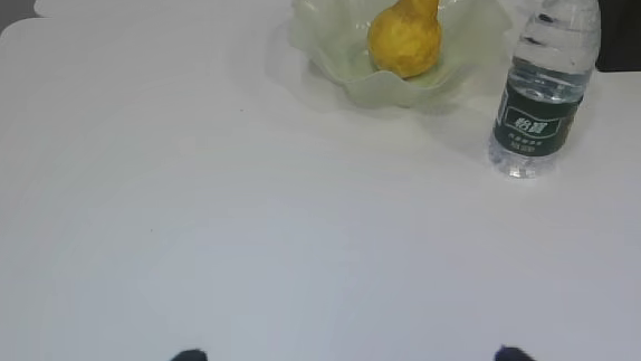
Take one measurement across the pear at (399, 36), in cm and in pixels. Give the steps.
Actual size ~ 7.1 cm
Opposite edges: (367, 36), (441, 36)
Apparent size = 441 - 367 = 74 px
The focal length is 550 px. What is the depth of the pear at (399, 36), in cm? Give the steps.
Distance = focal length * actual size / apparent size = 550 * 7.1 / 74 = 52.8 cm
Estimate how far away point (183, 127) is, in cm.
51.2
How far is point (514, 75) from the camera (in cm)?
41.9
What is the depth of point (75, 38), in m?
0.602
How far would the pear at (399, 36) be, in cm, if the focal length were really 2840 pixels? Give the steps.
Distance = focal length * actual size / apparent size = 2840 * 7.1 / 74 = 272.5 cm
